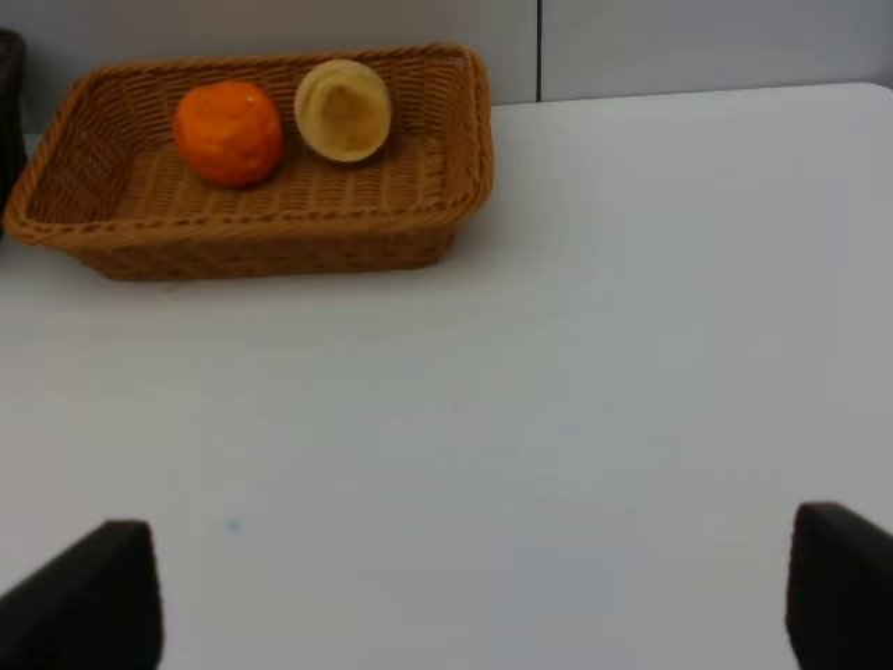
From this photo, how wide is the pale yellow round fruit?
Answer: ~6.5 cm.
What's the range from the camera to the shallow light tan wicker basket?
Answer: ~52.4 cm.
